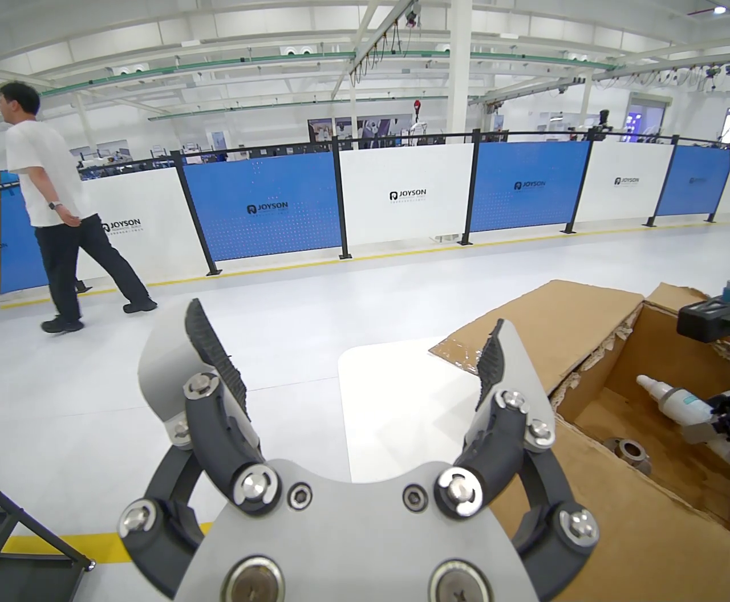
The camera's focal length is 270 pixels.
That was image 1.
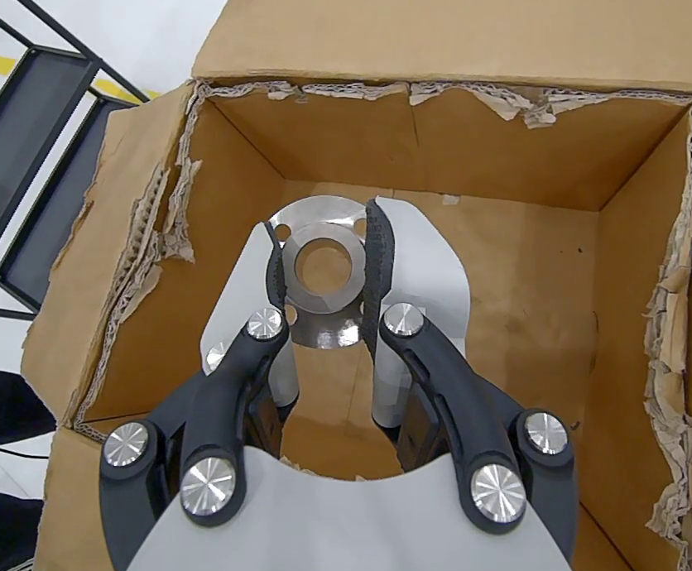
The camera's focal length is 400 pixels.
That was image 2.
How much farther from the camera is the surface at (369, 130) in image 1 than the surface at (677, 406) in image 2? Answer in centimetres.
657 cm
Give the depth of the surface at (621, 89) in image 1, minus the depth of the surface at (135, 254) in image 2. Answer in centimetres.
588 cm
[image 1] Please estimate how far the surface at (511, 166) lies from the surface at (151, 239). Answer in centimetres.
375 cm
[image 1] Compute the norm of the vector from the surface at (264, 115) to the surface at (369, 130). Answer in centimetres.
258 cm
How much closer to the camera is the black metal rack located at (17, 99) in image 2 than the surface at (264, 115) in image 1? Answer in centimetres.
525 cm
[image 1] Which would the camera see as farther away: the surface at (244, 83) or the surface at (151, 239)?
the surface at (244, 83)
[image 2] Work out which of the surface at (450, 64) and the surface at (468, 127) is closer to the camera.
the surface at (450, 64)
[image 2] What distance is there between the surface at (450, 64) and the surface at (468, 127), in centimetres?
5 cm
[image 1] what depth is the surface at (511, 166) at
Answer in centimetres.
281 cm
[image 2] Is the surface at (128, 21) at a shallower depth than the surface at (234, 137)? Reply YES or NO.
NO
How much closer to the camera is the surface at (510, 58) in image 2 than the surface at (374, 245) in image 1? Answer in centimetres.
295 cm
